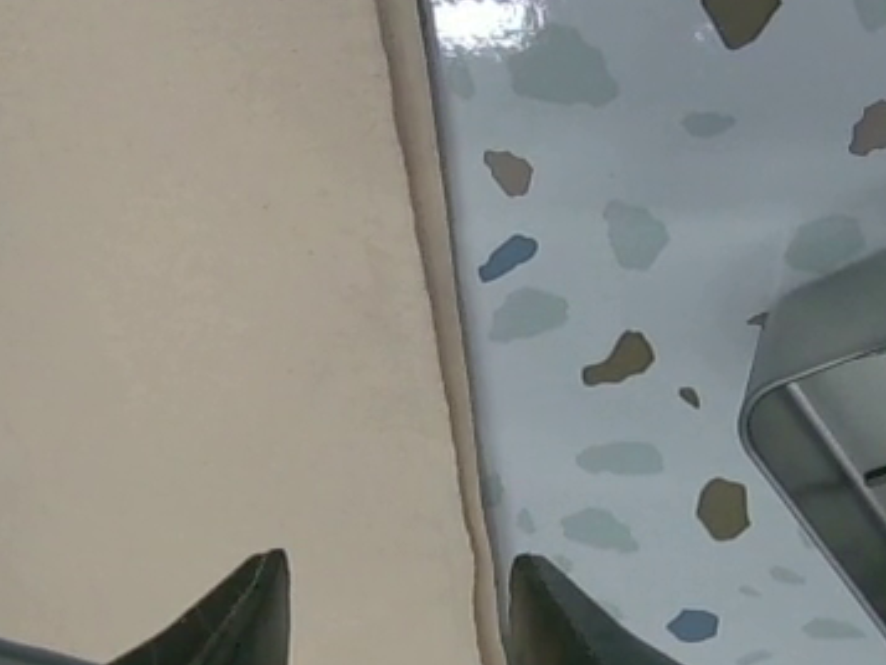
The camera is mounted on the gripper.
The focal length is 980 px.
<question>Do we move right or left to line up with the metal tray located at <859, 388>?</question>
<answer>Right</answer>
